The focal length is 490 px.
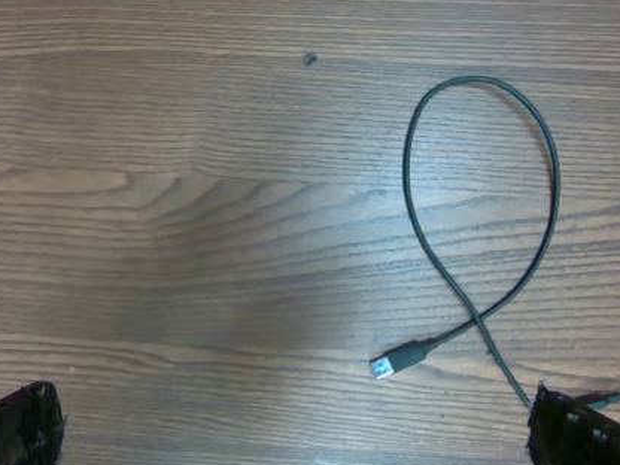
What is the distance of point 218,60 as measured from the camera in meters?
0.350

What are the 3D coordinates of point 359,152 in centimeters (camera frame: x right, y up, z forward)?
(3.6, 5.7, 35.1)

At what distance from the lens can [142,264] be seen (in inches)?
13.79

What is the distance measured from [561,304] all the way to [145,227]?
0.307m

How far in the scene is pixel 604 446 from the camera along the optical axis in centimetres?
7.3

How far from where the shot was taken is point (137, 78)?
13.78 inches

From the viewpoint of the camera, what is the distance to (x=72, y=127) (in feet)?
1.148

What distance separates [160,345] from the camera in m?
0.351

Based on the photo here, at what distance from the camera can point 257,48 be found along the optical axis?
13.78 inches

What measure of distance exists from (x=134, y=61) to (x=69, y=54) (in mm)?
49

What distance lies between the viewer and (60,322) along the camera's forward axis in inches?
13.80

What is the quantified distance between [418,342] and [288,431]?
4.53 inches

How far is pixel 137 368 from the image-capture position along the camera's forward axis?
35.1cm

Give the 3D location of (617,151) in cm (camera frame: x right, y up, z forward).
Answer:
(22.2, 5.9, 35.1)

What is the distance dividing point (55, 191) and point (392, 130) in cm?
24.9

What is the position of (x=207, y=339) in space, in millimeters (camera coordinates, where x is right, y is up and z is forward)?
(-75, -78, 351)

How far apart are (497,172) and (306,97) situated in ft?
0.484

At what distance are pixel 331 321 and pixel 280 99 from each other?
0.540ft
